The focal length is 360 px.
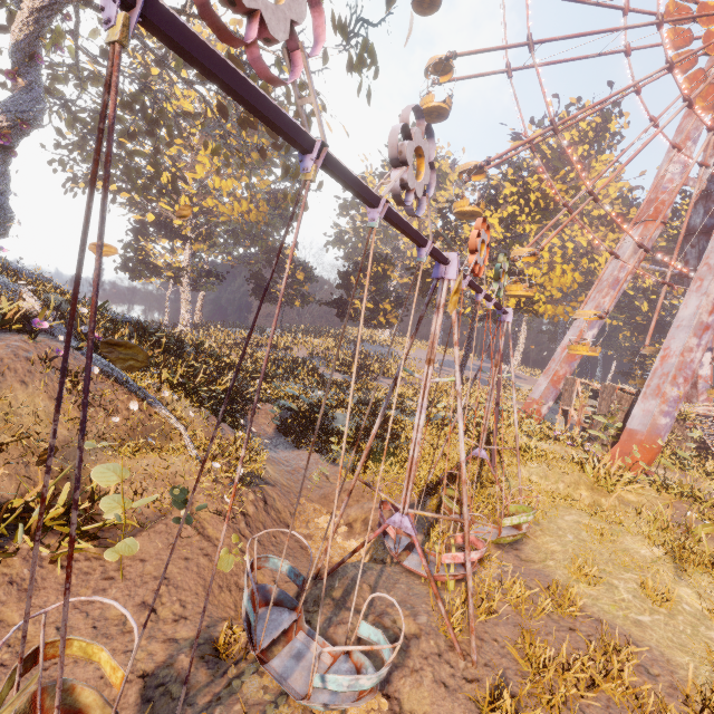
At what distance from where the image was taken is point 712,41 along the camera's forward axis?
2005 cm

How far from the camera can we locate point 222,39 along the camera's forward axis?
2121mm

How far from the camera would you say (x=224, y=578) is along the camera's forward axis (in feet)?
22.6

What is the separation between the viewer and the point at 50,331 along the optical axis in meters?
9.97

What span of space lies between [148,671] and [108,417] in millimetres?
5573

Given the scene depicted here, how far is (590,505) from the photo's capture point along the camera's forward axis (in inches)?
490

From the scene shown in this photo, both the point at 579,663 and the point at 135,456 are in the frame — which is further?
the point at 135,456

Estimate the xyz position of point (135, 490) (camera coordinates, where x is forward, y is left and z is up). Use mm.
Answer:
(7484, 4643, -2795)

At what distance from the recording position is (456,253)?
5.75 meters

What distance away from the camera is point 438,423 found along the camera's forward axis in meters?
19.4

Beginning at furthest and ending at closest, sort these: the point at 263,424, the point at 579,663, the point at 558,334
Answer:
the point at 558,334, the point at 263,424, the point at 579,663

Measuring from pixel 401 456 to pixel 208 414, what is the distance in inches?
321

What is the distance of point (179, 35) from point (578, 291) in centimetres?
6679

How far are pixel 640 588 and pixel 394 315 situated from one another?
3031 centimetres

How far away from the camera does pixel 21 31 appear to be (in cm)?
1273

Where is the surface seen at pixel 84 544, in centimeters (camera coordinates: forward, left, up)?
(586, 447, -308)

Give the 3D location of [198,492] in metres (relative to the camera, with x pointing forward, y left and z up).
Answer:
(7.76, 3.46, -2.95)

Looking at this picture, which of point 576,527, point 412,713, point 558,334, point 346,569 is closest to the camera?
point 412,713

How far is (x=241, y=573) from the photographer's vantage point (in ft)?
23.4

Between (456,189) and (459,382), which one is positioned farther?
(456,189)

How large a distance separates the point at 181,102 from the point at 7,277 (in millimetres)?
28498

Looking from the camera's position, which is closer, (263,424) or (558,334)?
(263,424)

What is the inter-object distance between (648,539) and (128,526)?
12872 mm
